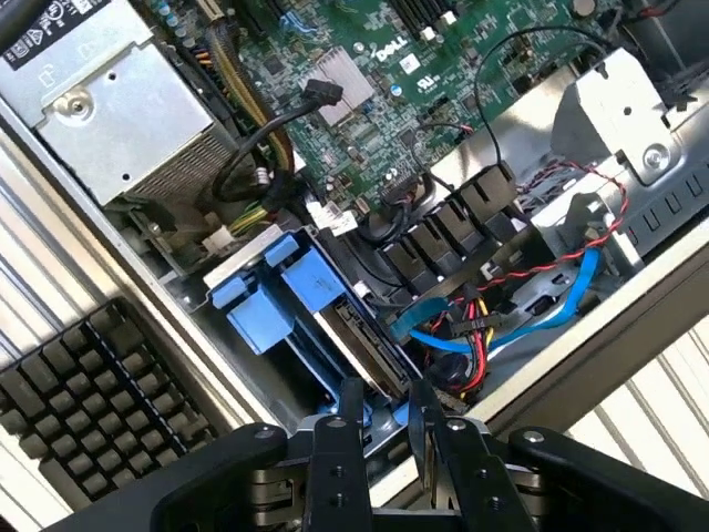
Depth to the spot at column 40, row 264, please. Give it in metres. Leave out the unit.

0.352

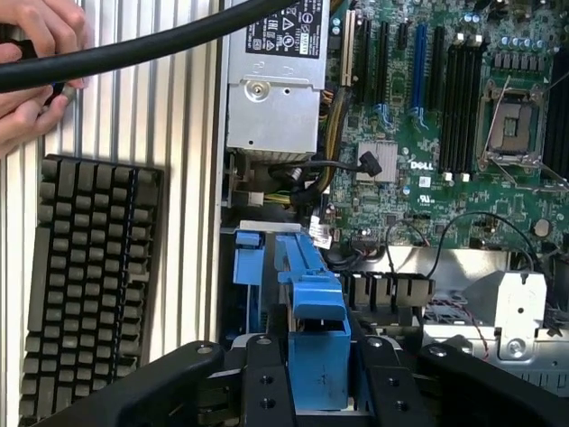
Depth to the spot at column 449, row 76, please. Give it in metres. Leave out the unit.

0.399

